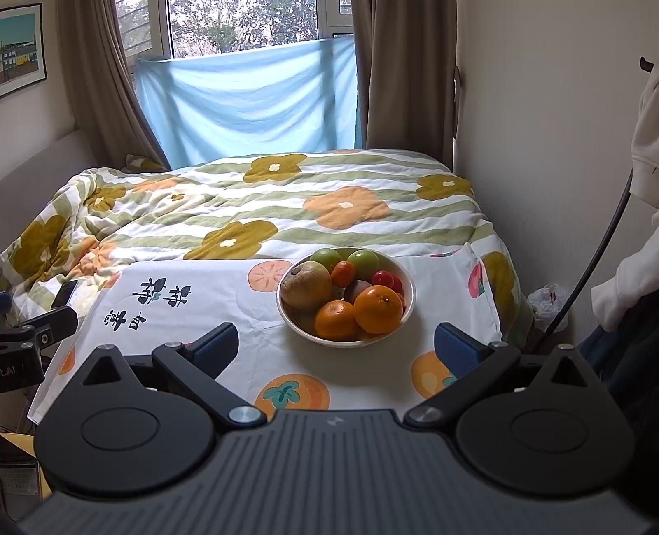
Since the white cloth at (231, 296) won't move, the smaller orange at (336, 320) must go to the left in the image to meet it.
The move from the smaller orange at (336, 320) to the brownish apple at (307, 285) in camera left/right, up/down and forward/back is 1.5 inches left, 1.6 inches up and 1.0 inches forward.
